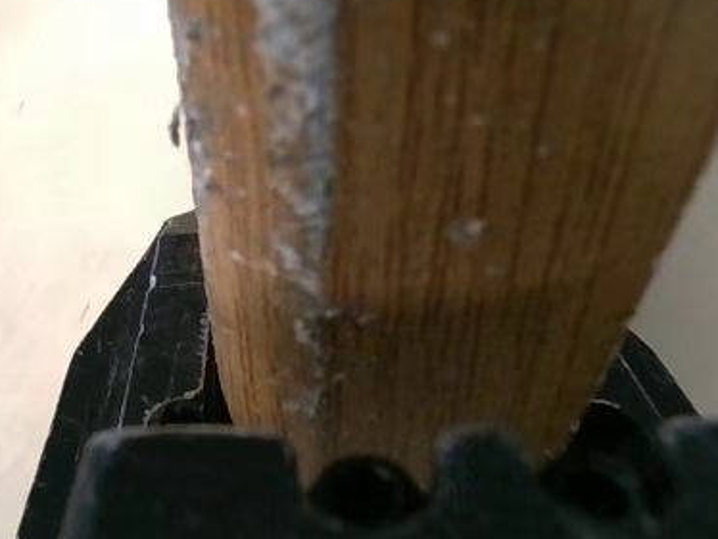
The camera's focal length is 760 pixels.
What's the camera depth reading for the surface at (x=634, y=29)?
a: 5.3 centimetres b: 2.5 centimetres
=> a
What's the camera depth reading for the surface at (x=71, y=403)?
a: 12.8 centimetres b: 6.5 centimetres
=> b
What's the camera depth reading for the surface at (x=530, y=373)?
a: 3.4 centimetres b: 6.4 centimetres
=> b
What's the camera depth reading for the surface at (x=709, y=440)?
a: 9.7 centimetres b: 14.5 centimetres c: 6.4 centimetres d: 4.3 centimetres
=> c
What's the camera depth reading for the surface at (x=670, y=380)?
a: 7.9 centimetres b: 2.2 centimetres c: 4.1 centimetres
=> a
What's the camera depth reading for the surface at (x=540, y=455)?
a: 13.9 centimetres b: 6.8 centimetres
=> b
